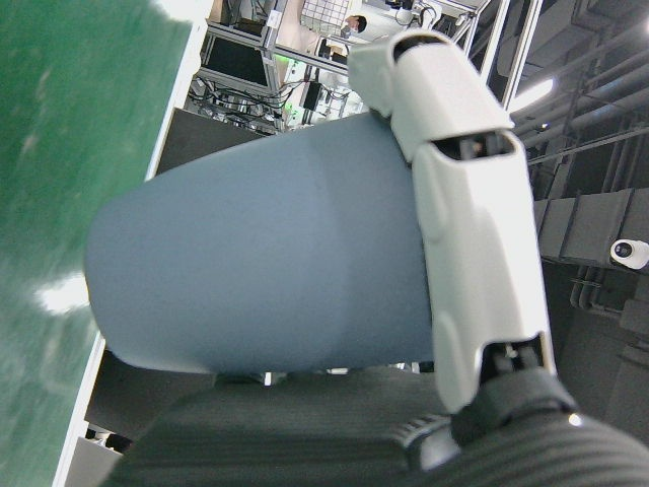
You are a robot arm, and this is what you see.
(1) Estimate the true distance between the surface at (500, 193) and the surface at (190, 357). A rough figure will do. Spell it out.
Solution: One hundred thirty-four millimetres.
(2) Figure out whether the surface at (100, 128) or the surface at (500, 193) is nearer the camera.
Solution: The surface at (500, 193).
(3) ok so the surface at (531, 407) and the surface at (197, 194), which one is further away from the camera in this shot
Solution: The surface at (197, 194).
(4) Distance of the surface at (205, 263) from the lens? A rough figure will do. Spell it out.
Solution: One hundred sixty-six millimetres.
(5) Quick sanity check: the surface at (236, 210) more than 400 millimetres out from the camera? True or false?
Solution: False.
